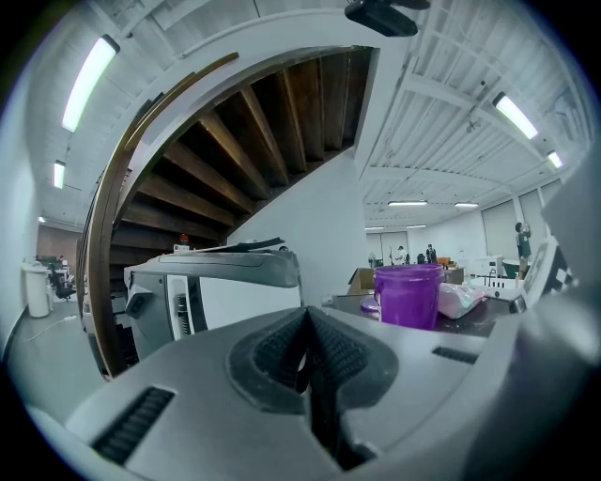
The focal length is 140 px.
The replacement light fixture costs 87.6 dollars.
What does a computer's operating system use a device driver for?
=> It uses a device driver to communicate with and control a piece of hardware.
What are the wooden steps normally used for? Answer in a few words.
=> Walking between floors
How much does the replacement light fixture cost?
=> The replacement light fixture costs 87.6 dollars.
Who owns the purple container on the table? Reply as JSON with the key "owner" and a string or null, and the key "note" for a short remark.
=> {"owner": null, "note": "The photo can't show who owns the container."}
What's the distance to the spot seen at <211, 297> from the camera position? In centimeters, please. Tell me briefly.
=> Estimated at 30.7 centimetres.
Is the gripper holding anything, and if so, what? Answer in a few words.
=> Nothing, it looks empty
